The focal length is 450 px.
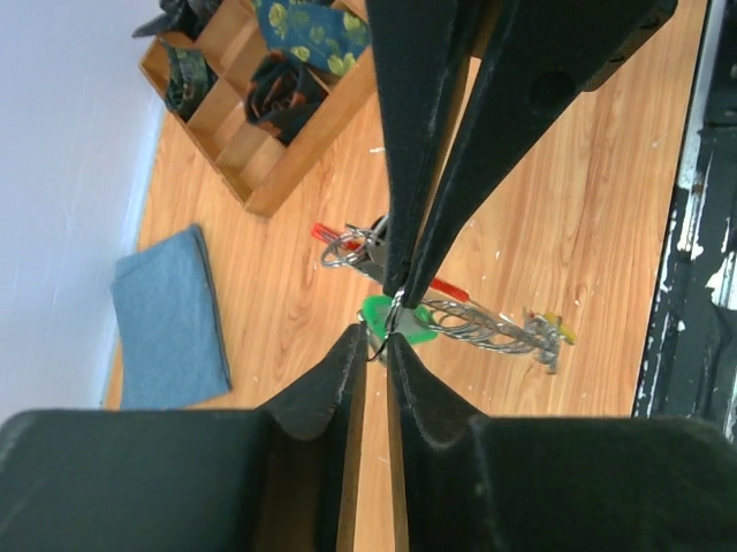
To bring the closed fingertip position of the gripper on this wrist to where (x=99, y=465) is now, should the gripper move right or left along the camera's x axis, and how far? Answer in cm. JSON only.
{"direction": "left", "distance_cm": 1.9}

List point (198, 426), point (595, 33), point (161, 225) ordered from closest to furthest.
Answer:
point (198, 426) → point (595, 33) → point (161, 225)

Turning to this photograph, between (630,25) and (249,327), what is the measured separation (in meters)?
0.565

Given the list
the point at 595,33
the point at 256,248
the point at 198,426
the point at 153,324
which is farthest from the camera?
the point at 153,324

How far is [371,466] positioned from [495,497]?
48.3 centimetres

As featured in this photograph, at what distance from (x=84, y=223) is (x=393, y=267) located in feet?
2.285

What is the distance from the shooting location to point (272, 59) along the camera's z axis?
515mm

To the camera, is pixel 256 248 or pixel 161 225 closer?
pixel 256 248

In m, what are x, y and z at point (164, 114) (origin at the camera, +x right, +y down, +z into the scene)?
(-0.339, -0.266, 0.714)

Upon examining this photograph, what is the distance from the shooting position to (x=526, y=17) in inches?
2.79

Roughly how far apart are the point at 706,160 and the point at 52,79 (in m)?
0.766

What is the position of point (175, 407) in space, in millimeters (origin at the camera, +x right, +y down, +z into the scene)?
(-272, 174, 608)

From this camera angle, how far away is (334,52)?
523mm

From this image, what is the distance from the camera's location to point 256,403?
22.30 inches

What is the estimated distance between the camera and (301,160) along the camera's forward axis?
0.543m

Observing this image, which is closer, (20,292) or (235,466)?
(235,466)

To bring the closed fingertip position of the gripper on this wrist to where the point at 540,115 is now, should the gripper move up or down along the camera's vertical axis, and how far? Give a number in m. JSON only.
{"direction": "up", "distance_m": 0.049}

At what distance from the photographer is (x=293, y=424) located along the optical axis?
0.224 feet

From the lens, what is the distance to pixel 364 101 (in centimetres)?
53.3

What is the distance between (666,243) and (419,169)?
1.195 ft

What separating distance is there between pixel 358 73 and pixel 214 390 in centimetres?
42.6

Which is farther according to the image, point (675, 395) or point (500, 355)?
point (500, 355)

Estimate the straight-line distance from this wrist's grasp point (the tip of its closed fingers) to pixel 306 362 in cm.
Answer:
40.4

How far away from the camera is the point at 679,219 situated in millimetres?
376

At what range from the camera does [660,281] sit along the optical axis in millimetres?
379

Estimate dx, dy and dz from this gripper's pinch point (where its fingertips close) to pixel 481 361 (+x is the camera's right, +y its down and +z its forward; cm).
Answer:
(10.5, 6.1, 29.1)

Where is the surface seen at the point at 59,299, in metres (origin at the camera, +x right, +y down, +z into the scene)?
(-0.464, 0.028, 0.652)
